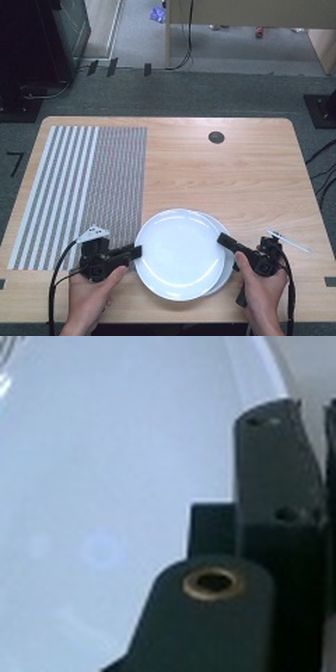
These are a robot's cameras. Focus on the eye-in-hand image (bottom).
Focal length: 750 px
the top plate seen at x=88, y=507 distance from viewpoint: 216 mm
camera range gap the spot at pixel x=36, y=486 over the spot at pixel x=181, y=490: 43 mm
the spot at pixel x=324, y=351 depth: 178 mm
farther item, the spot at pixel x=147, y=420 vs the spot at pixel x=185, y=670: The spot at pixel x=147, y=420
estimated depth of the spot at pixel x=70, y=368: 211 mm
